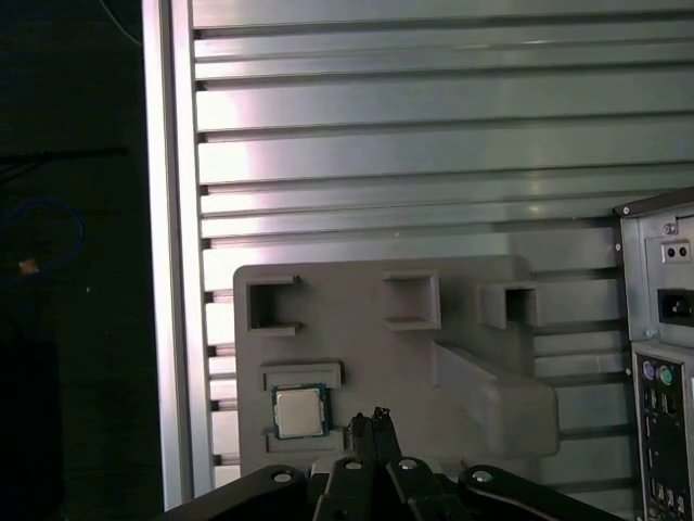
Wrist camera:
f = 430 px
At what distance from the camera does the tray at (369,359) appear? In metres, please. 0.312
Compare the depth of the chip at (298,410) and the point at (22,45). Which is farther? point at (22,45)
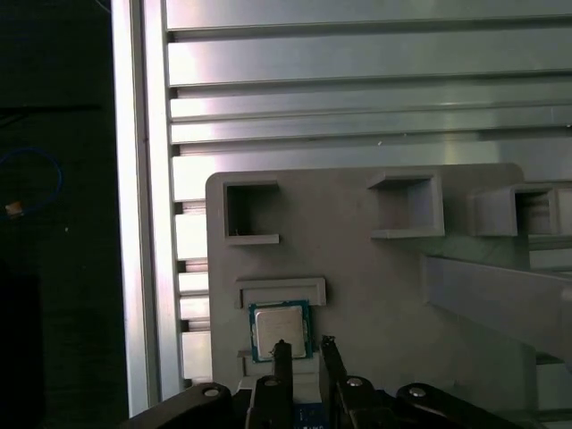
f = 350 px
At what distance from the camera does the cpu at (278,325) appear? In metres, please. 0.219
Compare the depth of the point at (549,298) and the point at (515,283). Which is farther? point at (515,283)
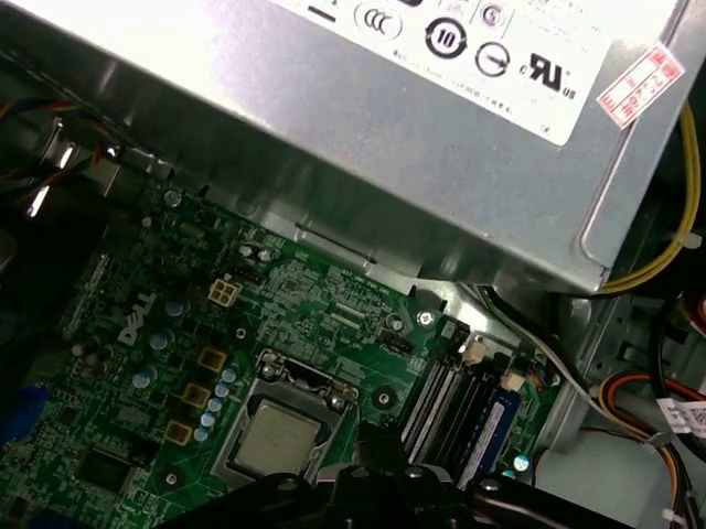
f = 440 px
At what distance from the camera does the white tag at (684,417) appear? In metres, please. 0.151
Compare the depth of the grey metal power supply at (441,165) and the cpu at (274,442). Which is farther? cpu
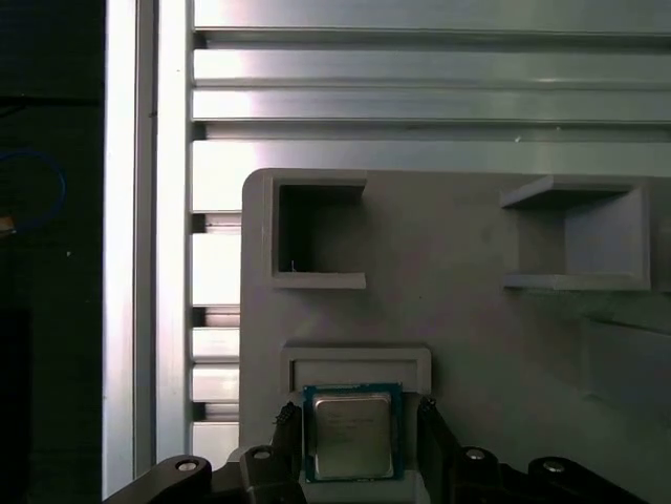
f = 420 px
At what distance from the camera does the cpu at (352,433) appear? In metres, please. 0.155
